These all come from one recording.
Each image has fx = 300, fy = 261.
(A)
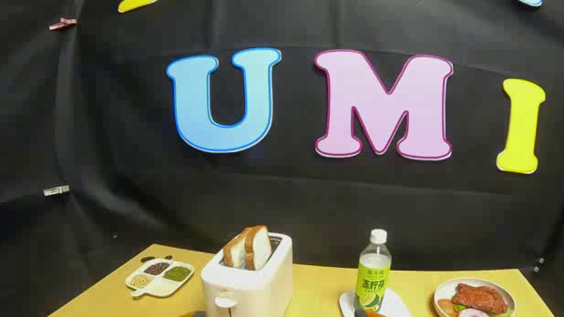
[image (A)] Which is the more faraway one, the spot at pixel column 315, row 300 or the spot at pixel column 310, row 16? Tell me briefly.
The spot at pixel column 310, row 16, by depth.
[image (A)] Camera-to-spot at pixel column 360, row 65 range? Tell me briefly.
Close to 28.6 inches.
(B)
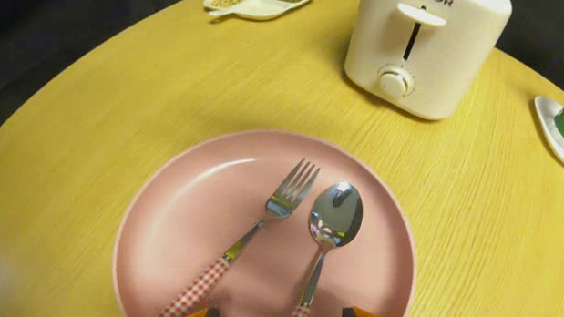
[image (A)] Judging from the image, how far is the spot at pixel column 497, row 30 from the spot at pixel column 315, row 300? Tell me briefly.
Somewhere around 38.7 inches.
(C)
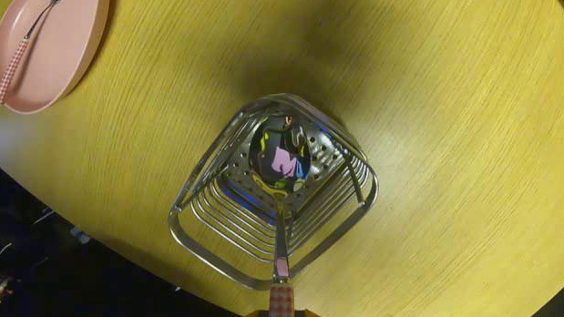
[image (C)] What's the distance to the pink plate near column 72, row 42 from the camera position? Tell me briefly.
8.6 inches.
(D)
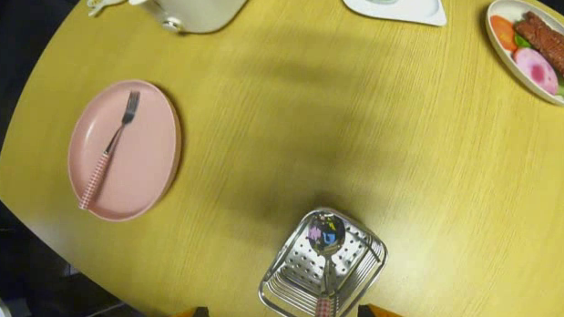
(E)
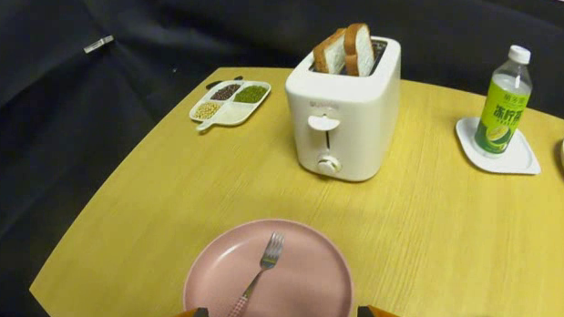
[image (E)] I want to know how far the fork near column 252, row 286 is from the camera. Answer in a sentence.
It's about 12.7 inches away.
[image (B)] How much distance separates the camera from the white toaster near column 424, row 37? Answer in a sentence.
Its depth is about 8.2 inches.
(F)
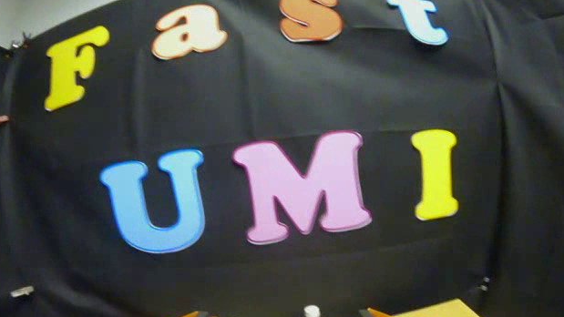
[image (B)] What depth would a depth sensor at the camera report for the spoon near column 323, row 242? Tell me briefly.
Somewhere near 7.7 inches.
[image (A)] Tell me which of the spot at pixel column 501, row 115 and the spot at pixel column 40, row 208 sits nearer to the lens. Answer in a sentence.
The spot at pixel column 501, row 115 is closest.
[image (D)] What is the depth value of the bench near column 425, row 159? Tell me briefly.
Estimated at 11.7 inches.
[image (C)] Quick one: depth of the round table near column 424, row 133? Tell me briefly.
About 8.1 inches from the camera.
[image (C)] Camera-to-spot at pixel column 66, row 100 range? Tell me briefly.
Looks like 9.6 inches.
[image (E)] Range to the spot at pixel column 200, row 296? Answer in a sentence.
I'd estimate 12.6 inches.
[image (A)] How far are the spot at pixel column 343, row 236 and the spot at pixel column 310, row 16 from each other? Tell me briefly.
approx 27.9 inches
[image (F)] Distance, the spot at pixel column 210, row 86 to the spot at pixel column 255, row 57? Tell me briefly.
roughly 6.5 inches
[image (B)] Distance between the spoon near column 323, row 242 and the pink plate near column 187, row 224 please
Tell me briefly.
Best guess: 3.9 inches.
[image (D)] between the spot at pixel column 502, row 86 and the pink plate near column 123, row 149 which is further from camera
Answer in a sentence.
The pink plate near column 123, row 149 is deeper.
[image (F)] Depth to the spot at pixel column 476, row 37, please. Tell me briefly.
Around 34.0 inches.
